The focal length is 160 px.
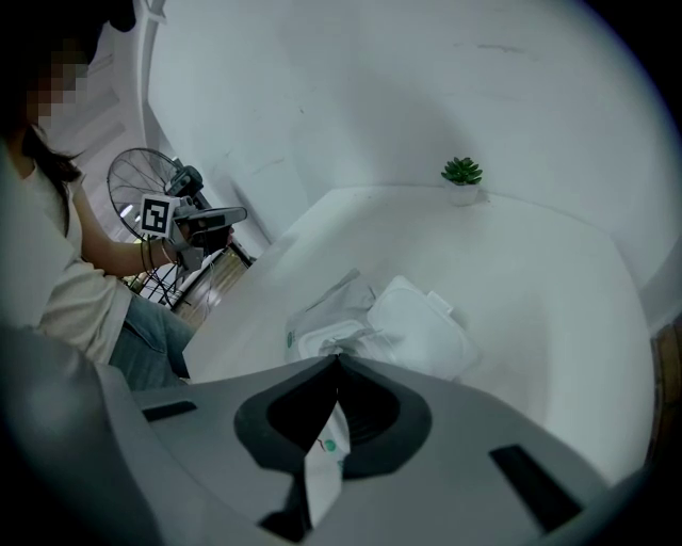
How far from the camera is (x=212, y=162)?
712mm

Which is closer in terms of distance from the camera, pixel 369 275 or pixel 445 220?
pixel 369 275

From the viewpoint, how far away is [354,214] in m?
0.337

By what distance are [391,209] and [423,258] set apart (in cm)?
15.1

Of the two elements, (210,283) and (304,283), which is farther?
(210,283)

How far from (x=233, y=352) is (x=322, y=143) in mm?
532

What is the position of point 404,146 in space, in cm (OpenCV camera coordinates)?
(14.3, -29.1, 29.1)

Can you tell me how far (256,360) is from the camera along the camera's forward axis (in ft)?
0.599

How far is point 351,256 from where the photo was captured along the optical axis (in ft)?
0.837

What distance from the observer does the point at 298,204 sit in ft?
2.090

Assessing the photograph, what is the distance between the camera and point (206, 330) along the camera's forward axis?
24.5cm

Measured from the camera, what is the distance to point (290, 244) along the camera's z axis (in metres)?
0.335

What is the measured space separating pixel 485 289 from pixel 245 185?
3.353 feet

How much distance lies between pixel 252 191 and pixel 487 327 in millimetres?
1011

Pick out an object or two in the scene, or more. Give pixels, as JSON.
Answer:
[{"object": "white strip", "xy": [322, 468]}]

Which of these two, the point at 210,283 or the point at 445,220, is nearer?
the point at 445,220

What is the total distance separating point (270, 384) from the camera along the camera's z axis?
6.6 centimetres

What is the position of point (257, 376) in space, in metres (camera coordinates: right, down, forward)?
(-0.044, 0.053, 0.071)
